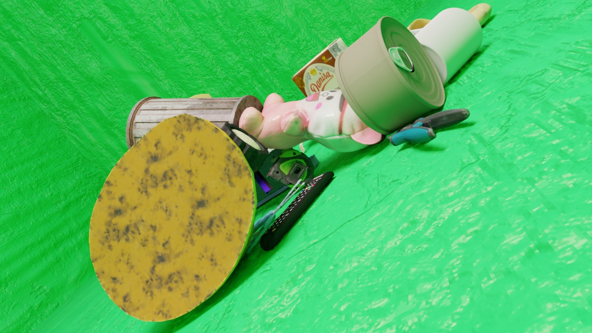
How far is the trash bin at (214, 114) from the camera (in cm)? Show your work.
Opposite edges: (126, 125), (268, 151)
Physical size across the view ≈ 23.9 cm
Apparent size = sqrt((268 - 126)^2 + (151 - 125)^2) = 144 px
Focal length ≈ 420 px
Distance = focal length * physical size / apparent size = 420 * 23.9 / 144 = 69.7 cm
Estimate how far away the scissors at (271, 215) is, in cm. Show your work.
Opposite edges: (303, 181), (245, 252)
Physical size across the view ≈ 13.1 cm
Apparent size = sqrt((303 - 245)^2 + (252 - 181)^2) = 92 px
Distance = focal length * physical size / apparent size = 420 * 13.1 / 92 = 59.8 cm
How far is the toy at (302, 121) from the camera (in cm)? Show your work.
Opposite edges: (238, 126), (369, 127)
Physical size across the view ≈ 19.0 cm
Apparent size = sqrt((369 - 238)^2 + (127 - 126)^2) = 131 px
Distance = focal length * physical size / apparent size = 420 * 19.0 / 131 = 60.9 cm
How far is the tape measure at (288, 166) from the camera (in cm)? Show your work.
Opposite edges: (268, 172), (313, 172)
Physical size across the view ≈ 7.1 cm
Apparent size = 313 - 268 = 45 px
Distance = focal length * physical size / apparent size = 420 * 7.1 / 45 = 66.3 cm
